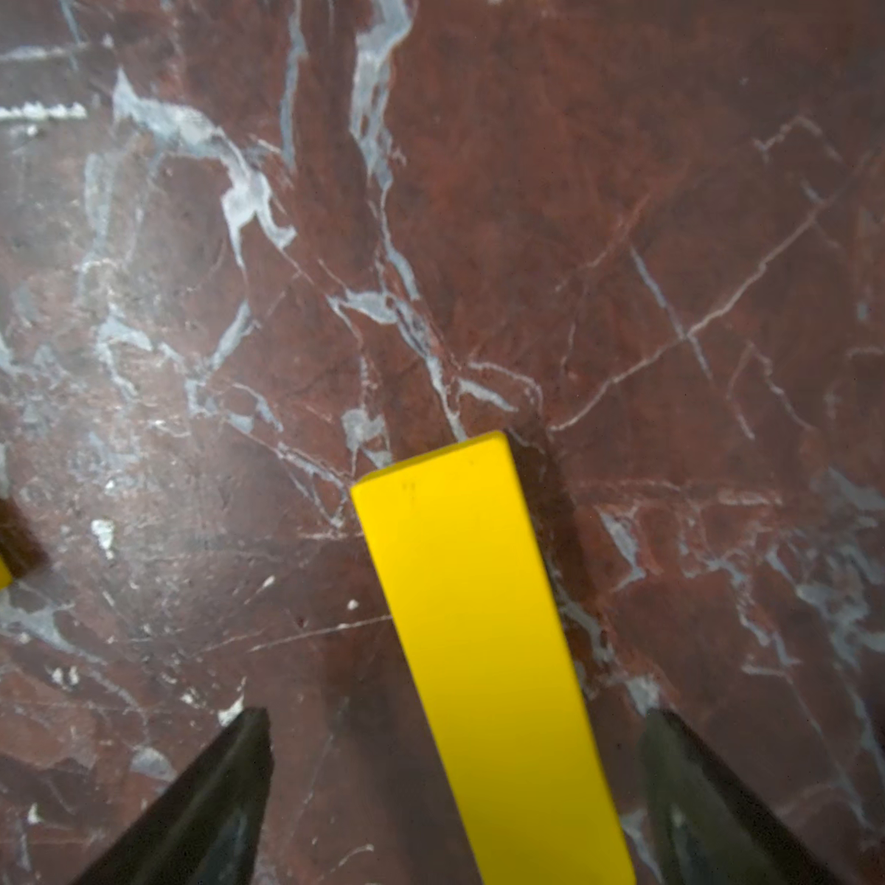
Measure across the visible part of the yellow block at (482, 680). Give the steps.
Real size ≈ 2.9 cm
Edge pixels: (421, 699), (569, 655)
Size in pixels = √((569 − 421)² + (699 − 655)²) = 154 px
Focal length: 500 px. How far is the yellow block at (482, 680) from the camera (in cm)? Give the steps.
Depth = focal length × real size / size in pixels = 500 × 2.9 / 154 = 9.4 cm
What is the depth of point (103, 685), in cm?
11.2
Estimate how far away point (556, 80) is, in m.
0.094
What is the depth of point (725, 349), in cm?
10.1
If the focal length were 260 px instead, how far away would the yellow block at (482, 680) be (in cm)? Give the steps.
Depth = focal length × real size / size in pixels = 260 × 2.9 / 154 = 4.9 cm
